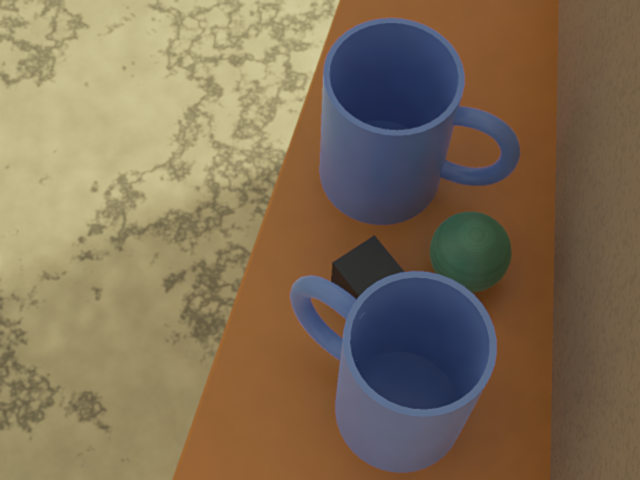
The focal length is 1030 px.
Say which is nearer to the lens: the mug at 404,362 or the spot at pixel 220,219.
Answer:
the mug at 404,362
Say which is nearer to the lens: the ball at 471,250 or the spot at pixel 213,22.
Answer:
the ball at 471,250
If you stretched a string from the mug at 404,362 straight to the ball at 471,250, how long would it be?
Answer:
about 6.8 centimetres
